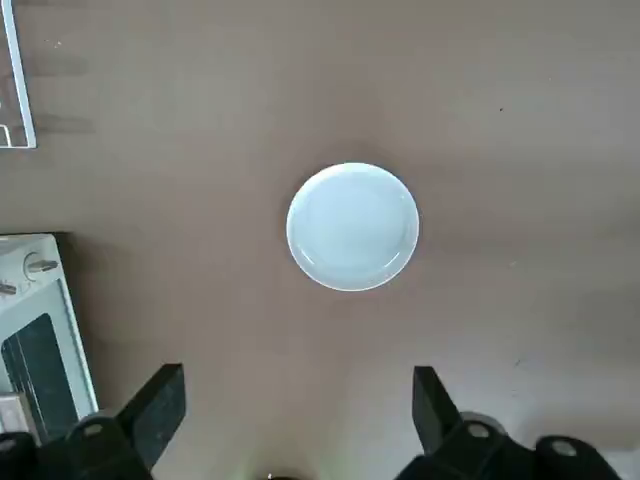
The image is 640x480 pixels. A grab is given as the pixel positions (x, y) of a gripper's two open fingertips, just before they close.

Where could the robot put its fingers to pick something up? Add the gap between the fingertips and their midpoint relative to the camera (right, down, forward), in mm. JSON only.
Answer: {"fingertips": [[350, 155], [352, 217]], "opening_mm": 87, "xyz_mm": [42, -82, 547]}

